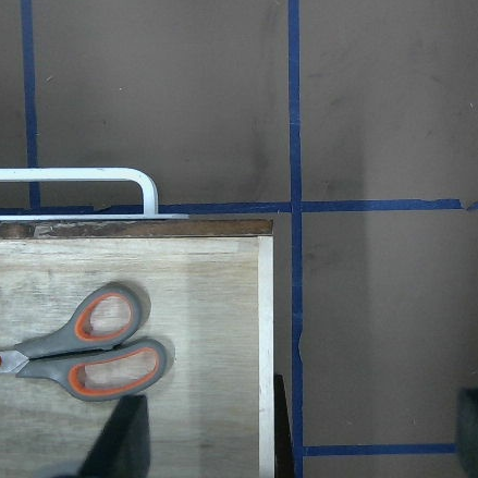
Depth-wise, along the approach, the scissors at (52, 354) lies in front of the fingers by twenty centimetres.
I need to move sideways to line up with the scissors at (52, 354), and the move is sixteen centimetres to the left.
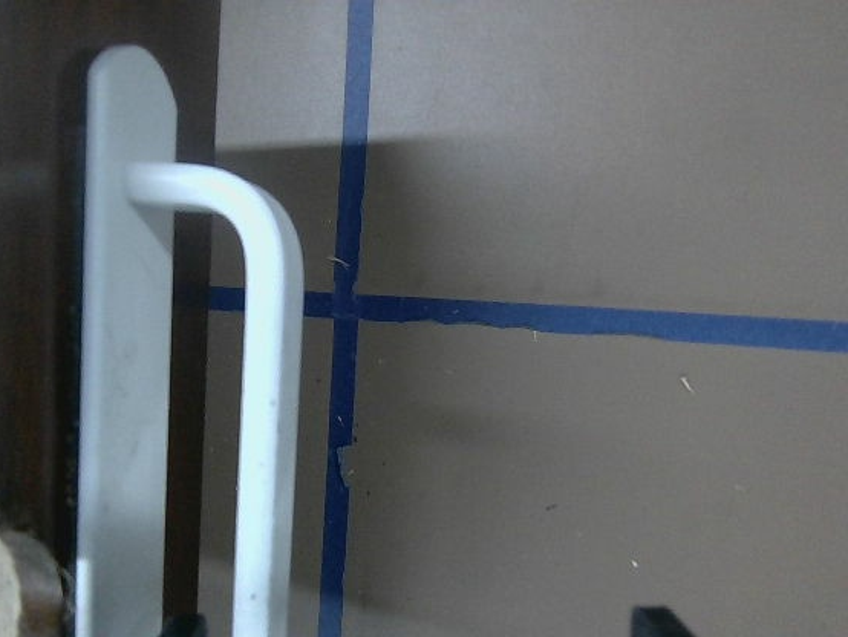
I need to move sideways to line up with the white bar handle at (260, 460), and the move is three centimetres to the left.
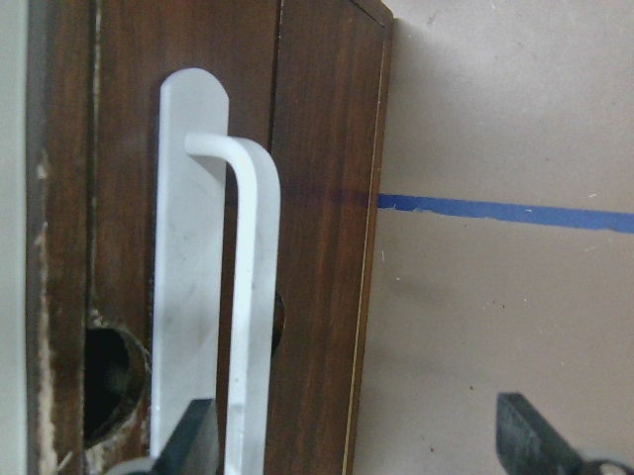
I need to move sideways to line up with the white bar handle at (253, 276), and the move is three centimetres to the left.
